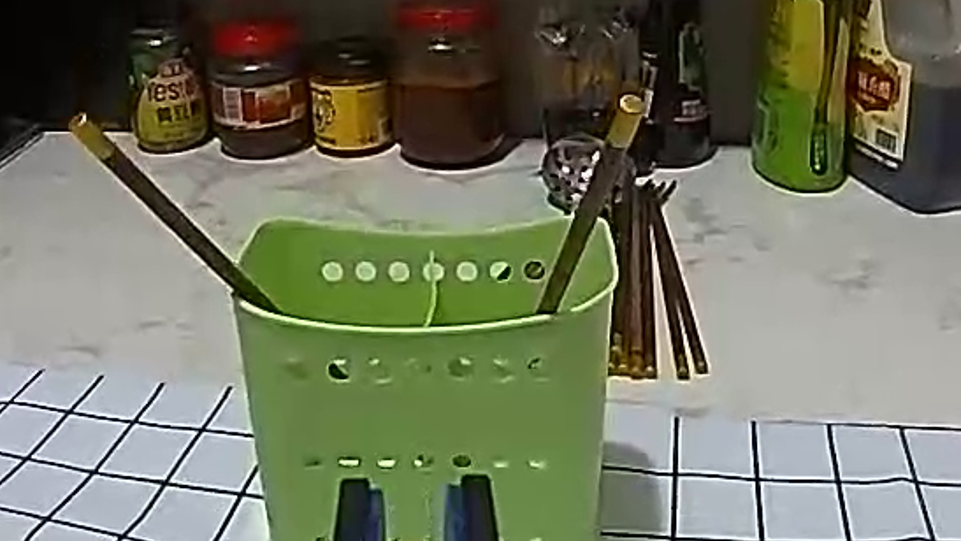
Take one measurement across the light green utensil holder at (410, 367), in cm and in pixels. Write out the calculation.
Real span ≈ 13.3 cm
Edge pixels: (246, 395), (602, 404)
Span in pixels = √((602 - 246)² + (404 - 395)²) = 356 px
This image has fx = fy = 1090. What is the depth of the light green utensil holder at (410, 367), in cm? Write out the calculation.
Distance from the camera = focal length · real span / span in pixels = 1090 · 13.3 / 356 = 40.7 cm
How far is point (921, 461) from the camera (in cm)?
48.3
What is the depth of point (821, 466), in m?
0.488
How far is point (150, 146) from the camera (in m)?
0.955
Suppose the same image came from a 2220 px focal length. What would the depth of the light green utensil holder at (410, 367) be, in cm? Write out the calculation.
Distance from the camera = focal length · real span / span in pixels = 2220 · 13.3 / 356 = 82.9 cm
